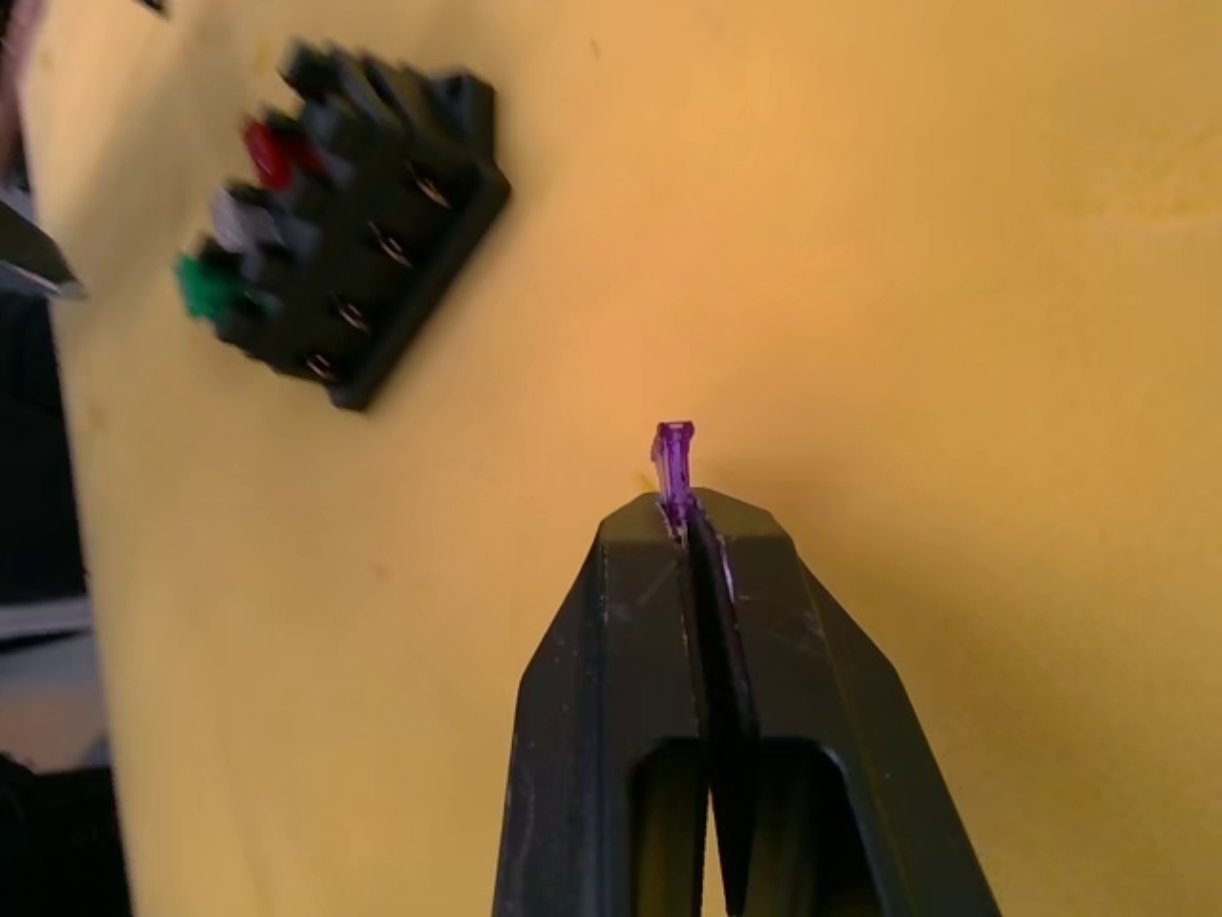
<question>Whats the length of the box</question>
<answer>0.07 metres</answer>
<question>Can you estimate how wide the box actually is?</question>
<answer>0.05 metres</answer>
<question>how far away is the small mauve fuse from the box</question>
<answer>0.09 metres</answer>
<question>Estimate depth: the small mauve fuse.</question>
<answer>0.10 metres</answer>
